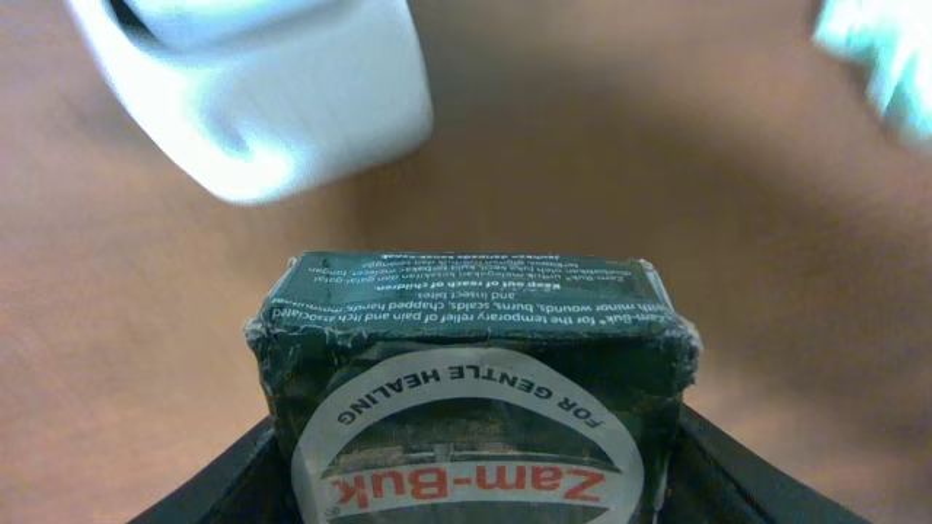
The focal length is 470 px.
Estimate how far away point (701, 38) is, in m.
0.202
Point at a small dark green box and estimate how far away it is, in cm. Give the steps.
Location: (476, 376)
Opposite edges: (264, 388), (683, 388)
Apparent span = 683 - 264 = 419 px
Physical span: about 5.9 cm
Depth = focal length * physical span / apparent span = 470 * 5.9 / 419 = 6.6 cm
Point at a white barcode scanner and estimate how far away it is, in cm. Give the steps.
Location: (273, 89)
Opposite edges: (123, 101), (430, 101)
Apparent span = 430 - 123 = 307 px
Physical span: about 9.7 cm
Depth = focal length * physical span / apparent span = 470 * 9.7 / 307 = 14.9 cm
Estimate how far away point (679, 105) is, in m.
0.198
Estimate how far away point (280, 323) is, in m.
0.066
